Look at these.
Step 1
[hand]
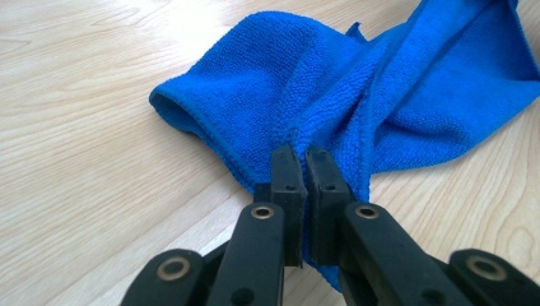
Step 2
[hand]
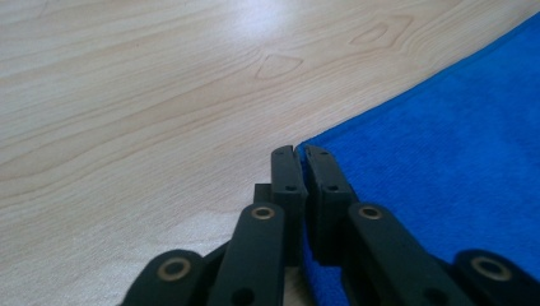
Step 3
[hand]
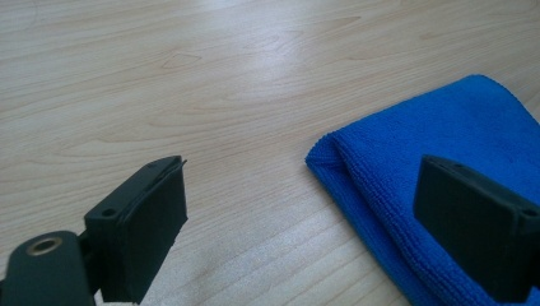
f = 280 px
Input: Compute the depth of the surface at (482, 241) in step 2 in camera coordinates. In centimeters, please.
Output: approximately 10.0 centimeters
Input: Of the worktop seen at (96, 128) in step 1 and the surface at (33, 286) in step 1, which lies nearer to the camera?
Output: the surface at (33, 286) in step 1
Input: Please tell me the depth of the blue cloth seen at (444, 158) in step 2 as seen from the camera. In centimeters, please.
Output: approximately 12.7 centimeters
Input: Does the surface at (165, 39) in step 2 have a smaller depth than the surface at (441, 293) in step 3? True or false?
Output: false
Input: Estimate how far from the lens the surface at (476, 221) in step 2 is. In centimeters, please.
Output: approximately 10.6 centimeters
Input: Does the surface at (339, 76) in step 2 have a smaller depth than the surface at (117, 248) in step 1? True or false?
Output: false
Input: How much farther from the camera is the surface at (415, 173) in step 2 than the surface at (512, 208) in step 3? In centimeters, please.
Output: 5.7 centimeters
